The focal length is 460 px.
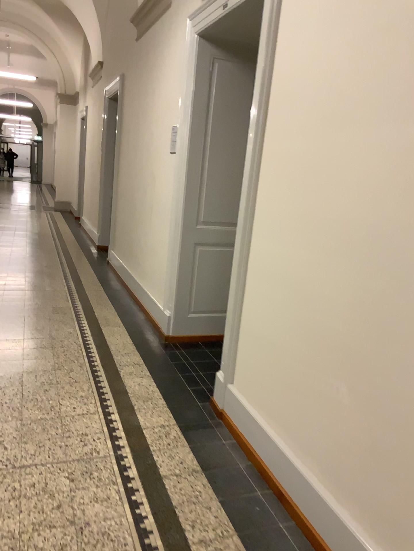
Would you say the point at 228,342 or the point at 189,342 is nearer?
the point at 228,342

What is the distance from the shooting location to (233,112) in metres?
3.47

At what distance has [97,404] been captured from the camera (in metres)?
2.65

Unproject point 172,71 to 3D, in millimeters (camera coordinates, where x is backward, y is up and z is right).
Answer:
(-3992, 1735, -294)

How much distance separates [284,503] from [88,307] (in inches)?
115

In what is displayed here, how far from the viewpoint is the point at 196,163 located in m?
3.48

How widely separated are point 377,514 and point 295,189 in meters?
1.32

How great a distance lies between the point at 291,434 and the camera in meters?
2.06

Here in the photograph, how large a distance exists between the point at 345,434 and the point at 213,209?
2.26m

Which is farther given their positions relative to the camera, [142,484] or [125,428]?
[125,428]

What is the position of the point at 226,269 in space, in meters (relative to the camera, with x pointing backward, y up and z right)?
(-3.84, 0.00, 0.17)

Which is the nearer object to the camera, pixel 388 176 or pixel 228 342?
pixel 388 176

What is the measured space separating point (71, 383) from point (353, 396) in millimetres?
1862

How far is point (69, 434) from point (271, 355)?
111 centimetres

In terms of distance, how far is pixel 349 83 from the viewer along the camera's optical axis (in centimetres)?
172

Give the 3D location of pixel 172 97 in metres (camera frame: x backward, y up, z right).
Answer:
(-4.02, 1.52, -0.30)

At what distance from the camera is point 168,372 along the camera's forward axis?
3176 mm

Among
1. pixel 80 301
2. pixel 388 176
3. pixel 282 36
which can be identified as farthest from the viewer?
pixel 80 301

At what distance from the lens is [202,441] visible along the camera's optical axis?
241cm

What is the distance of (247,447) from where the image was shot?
7.70 feet

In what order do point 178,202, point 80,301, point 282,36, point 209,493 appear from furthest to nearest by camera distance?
point 80,301
point 178,202
point 282,36
point 209,493

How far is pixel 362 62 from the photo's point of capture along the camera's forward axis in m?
1.66

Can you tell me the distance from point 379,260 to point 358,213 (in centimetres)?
21
